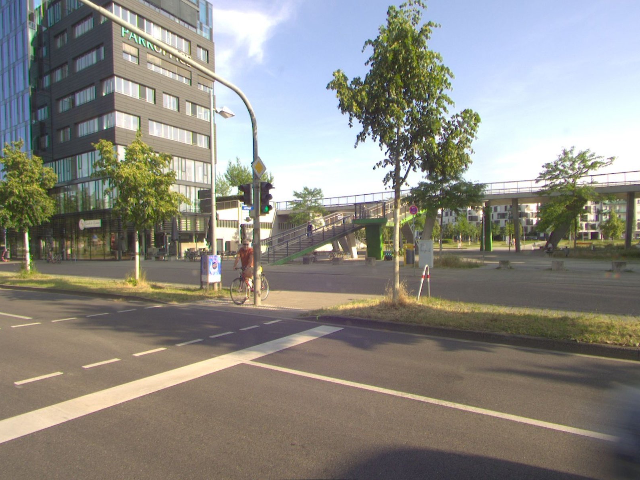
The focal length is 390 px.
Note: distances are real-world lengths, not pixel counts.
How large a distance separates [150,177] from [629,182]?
135 ft

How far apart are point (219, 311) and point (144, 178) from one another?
687 cm

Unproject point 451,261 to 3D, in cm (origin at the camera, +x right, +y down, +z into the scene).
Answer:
(772, 122, 2304)

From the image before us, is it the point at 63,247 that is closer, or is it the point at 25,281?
the point at 25,281

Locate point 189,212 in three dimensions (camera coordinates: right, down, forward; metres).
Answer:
(-14.79, -2.97, 44.58)

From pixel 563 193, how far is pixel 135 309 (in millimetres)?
41193

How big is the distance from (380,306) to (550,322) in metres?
3.33

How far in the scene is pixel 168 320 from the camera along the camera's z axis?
8.24 metres

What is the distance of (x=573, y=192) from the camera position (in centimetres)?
3394

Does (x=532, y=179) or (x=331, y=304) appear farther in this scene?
(x=532, y=179)

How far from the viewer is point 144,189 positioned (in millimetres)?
13472

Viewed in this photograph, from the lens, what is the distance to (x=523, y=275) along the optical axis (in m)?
17.7

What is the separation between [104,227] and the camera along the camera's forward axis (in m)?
39.4

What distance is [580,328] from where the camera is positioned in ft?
21.3

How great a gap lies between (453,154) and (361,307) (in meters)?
3.98

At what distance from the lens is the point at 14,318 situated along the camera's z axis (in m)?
8.41

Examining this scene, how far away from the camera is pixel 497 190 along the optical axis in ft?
139

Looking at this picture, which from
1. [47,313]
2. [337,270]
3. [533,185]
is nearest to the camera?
[47,313]

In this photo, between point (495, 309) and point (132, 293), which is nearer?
point (495, 309)

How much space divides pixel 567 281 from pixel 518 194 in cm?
2830

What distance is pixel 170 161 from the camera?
14.8 m

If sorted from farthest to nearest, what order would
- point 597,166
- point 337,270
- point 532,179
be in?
1. point 532,179
2. point 597,166
3. point 337,270

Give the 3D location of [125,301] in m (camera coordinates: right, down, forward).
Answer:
(-5.59, 1.70, 11.21)
